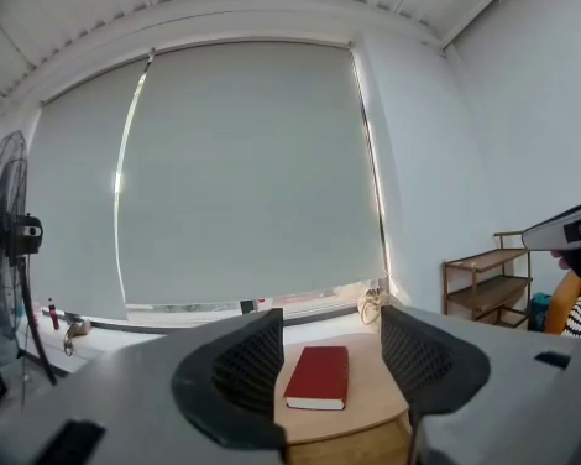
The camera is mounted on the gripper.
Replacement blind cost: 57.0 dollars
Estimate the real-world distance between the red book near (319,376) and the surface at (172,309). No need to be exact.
Around 1.14 meters
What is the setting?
It is a white-walled room with large windows covered by blinds.
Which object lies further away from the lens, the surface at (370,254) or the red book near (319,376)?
The surface at (370,254)
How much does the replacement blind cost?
57.0 dollars
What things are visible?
Red book, gripper fingers, blinds, fan, wooden shelf
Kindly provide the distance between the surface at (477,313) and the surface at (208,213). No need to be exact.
Around 1.61 meters
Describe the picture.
A wide-angle view between two dark gripper fingers shows a red book on a light wooden surface, with large windows covered by grey blinds behind it.
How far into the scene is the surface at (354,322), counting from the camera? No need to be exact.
Around 1.04 meters
